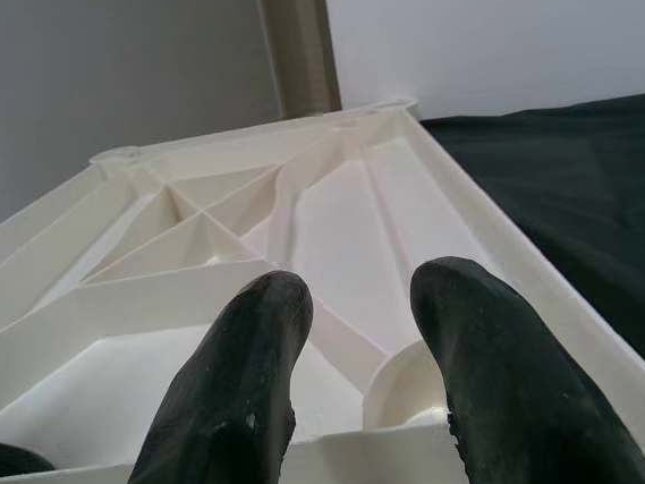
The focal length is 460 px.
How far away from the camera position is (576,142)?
42.1 centimetres

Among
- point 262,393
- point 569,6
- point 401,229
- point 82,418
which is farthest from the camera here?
point 569,6

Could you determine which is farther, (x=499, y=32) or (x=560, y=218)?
(x=499, y=32)

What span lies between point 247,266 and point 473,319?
14.2 cm

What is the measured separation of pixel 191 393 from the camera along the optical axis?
63mm

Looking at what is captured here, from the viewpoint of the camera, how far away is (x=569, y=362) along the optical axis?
64 mm

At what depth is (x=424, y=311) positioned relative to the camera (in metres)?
0.091

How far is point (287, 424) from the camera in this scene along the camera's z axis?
76 mm

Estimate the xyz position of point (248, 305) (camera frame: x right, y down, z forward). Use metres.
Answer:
(-0.012, 0.011, 0.078)

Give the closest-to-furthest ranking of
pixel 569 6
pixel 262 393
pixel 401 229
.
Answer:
pixel 262 393
pixel 401 229
pixel 569 6

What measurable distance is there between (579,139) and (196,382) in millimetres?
459

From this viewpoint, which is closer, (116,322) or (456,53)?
(116,322)

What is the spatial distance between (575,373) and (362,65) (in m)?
0.483

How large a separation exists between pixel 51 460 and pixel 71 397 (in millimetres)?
35

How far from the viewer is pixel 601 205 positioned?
293 mm

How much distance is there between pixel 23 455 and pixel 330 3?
1.555ft

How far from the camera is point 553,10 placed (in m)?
0.418

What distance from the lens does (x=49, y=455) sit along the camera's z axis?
0.159 meters

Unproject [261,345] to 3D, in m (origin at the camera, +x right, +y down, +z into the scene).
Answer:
(-0.009, 0.016, 0.069)

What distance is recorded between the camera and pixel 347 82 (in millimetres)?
512

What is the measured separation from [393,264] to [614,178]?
8.92 inches

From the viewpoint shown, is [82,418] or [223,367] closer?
[223,367]

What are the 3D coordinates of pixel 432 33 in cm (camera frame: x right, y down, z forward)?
(11.1, -21.1, 45.9)
